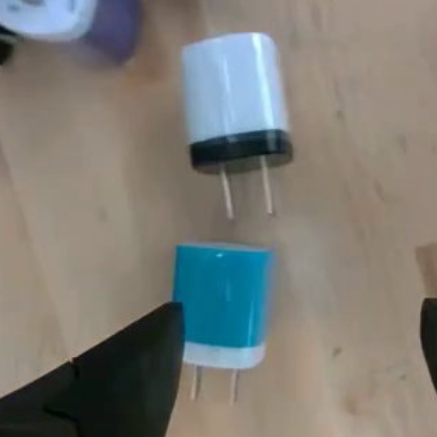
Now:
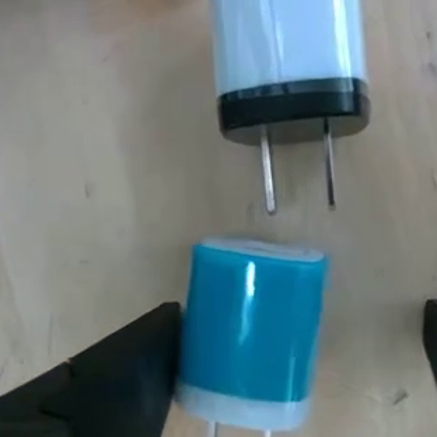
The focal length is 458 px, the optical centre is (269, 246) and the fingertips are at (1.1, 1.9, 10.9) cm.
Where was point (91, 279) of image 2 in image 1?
[107, 280]
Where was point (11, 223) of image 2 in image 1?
[45, 241]
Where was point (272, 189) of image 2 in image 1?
[231, 205]
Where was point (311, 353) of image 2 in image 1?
[263, 312]
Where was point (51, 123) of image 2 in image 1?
[73, 166]
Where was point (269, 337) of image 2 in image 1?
[233, 302]
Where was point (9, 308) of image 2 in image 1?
[46, 306]
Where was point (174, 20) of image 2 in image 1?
[157, 88]
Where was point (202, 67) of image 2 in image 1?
[177, 123]
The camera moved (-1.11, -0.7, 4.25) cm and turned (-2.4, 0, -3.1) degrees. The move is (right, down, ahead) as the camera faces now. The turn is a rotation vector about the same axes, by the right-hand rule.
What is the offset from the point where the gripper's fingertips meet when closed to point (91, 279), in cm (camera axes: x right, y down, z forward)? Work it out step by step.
Match in image 1: (107, 280)
Lens distortion: small
With the camera's turn undone = (107, 280) rotated by (2.4, 0, 3.1) degrees = (106, 252)
Shift in y = 252 - 279 = -27 px
Pixels from centre = 252 - 246 = 6 px
Depth = (focal length * move down - pixels from centre * move ahead) / shift = (458 * (-0.7) - 6 * 4.25) / (-27) = (-320.6 - 25.5) / (-27) = -346.1 / (-27) = 12.8 cm
Right of the camera = (x - centre x) * depth / focal length = (91 - 269) * 12.8 / 458 = -5.0 cm
Down from the camera = (y - centre y) * depth / focal length = (279 - 246) * 12.8 / 458 = 0.9 cm
From the fingertips = (right, down, depth) - fingertips = (-5.0, 0.9, 12.8) - (1.1, 1.9, 10.9) = (-6.1, -1.0, 1.9) cm
Between the fingers? no
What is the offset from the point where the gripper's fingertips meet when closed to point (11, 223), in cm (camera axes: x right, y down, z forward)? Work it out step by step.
Match in image 1: (45, 241)
Lens distortion: small
With the camera's turn undone = (45, 241) rotated by (2.4, 0, 3.1) degrees = (46, 210)
Shift in x = 46 - 11 = 35 px
Pixels from centre = 46 - 269 = -223 px
Depth = (focal length * move right - pixels from centre * move ahead) / shift = (458 * (-1.11) - (-223) * 4.25) / 35 = (-508.38 - (-947.75)) / 35 = 439.37 / 35 = 12.6 cm
Right of the camera = (x - centre x) * depth / focal length = (11 - 269) * 12.6 / 458 = -7.1 cm
Down from the camera = (y - centre y) * depth / focal length = (223 - 246) * 12.6 / 458 = -0.6 cm
From the fingertips = (right, down, depth) - fingertips = (-7.1, -0.6, 12.6) - (1.1, 1.9, 10.9) = (-8.2, -2.5, 1.7) cm
Between the fingers? no
